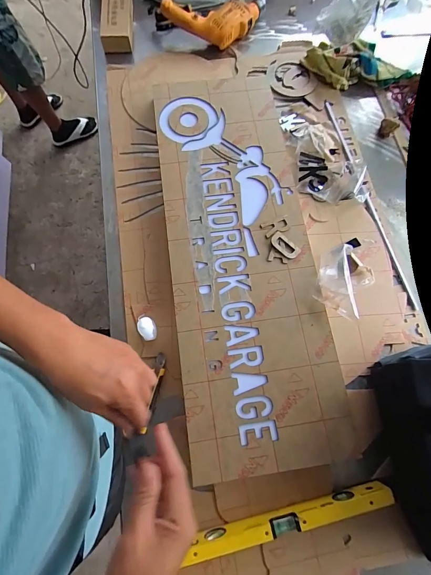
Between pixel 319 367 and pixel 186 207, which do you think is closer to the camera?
pixel 319 367

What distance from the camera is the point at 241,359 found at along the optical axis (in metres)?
0.60

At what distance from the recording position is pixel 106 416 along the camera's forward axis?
33.6 centimetres

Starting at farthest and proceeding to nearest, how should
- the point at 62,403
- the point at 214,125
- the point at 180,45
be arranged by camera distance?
the point at 180,45
the point at 214,125
the point at 62,403

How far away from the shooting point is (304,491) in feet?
1.86

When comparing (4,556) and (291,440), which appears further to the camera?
(291,440)

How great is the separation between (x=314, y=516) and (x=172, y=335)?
40.4 cm

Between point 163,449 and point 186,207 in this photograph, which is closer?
point 163,449

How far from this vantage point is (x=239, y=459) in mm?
542

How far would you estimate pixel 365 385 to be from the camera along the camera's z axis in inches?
24.97

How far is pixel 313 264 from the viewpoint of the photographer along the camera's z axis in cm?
65.3

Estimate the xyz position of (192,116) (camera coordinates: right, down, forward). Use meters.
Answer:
(-0.059, -0.429, 0.772)

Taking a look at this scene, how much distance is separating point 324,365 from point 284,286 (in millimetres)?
174

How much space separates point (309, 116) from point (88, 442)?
0.89 meters

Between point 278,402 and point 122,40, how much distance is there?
3.383ft

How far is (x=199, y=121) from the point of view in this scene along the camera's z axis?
76.3cm

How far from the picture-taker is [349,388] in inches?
24.69

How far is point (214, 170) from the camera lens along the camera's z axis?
2.380 ft

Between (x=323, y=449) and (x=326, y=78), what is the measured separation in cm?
94.5

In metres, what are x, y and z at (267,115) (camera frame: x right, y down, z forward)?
(0.130, -0.432, 0.776)

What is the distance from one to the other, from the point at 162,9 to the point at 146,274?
78.2 centimetres

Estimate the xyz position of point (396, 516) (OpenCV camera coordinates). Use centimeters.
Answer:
(32.8, 41.6, 56.1)

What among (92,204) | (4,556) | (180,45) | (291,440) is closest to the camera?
(4,556)
